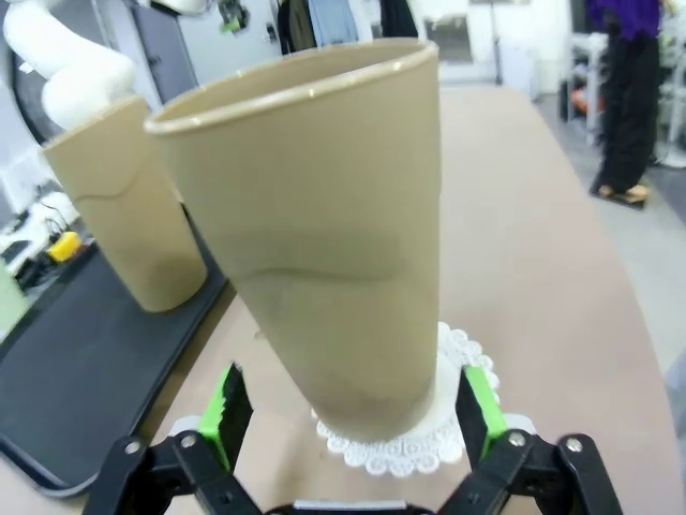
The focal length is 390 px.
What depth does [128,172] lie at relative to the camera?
0.713 ft

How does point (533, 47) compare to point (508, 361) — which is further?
point (533, 47)

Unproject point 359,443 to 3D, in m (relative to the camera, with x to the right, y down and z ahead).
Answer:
(0.005, 0.083, 0.173)

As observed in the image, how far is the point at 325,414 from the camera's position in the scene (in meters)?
0.163

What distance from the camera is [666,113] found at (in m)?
1.875

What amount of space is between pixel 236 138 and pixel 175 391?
0.651ft

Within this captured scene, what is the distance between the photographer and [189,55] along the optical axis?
3565 millimetres

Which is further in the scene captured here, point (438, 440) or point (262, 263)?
point (438, 440)

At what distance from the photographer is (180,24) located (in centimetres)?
332.0

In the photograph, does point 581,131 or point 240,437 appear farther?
point 581,131

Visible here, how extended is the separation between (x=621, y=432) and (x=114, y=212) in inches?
12.47

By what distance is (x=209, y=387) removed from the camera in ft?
0.715

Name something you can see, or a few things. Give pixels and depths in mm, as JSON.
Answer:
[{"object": "lacy coaster", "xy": [398, 456], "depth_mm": 163}]

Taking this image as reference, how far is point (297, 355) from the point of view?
0.423ft

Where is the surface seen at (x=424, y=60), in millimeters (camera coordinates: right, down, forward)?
(18, -49, 82)

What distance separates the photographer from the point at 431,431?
16.9cm

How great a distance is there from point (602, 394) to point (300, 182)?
0.584 feet

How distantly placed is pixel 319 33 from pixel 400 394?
3626 millimetres
